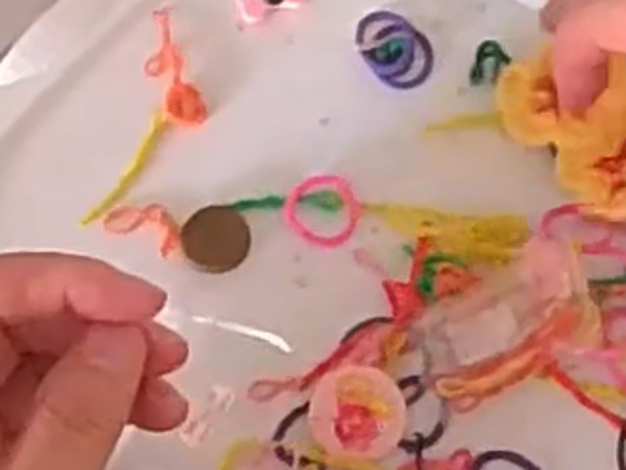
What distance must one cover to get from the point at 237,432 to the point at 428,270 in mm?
74

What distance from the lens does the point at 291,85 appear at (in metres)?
0.405

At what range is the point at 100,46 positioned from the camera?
1.328ft

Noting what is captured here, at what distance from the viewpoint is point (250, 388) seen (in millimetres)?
368

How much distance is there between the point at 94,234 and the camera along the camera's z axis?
0.386m

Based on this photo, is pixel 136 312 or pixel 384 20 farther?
pixel 384 20

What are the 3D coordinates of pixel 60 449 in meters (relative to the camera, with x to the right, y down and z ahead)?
(-0.055, 0.047, 0.270)

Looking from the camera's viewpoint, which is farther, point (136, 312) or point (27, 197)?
point (27, 197)

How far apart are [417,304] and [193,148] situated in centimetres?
8.7

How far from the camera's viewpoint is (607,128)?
14.86 inches

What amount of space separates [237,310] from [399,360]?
0.167ft

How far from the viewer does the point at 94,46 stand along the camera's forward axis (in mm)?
404

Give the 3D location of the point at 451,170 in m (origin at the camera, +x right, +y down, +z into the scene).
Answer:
(0.043, -0.020, 0.394)

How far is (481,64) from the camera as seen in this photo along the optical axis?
0.399 m

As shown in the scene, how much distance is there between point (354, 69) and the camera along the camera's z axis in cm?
40.6

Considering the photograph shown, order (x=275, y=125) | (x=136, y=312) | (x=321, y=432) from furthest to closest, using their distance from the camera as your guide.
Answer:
1. (x=275, y=125)
2. (x=321, y=432)
3. (x=136, y=312)

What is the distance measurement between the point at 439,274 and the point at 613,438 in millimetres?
69

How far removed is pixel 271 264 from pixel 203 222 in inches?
0.97

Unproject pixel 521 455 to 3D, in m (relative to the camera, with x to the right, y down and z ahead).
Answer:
(0.060, 0.064, 0.362)

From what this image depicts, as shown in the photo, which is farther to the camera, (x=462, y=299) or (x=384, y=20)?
(x=384, y=20)

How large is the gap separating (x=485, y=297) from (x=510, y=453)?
0.046 m

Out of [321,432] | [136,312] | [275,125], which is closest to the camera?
[136,312]

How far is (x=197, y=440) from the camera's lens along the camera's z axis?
36.1 centimetres
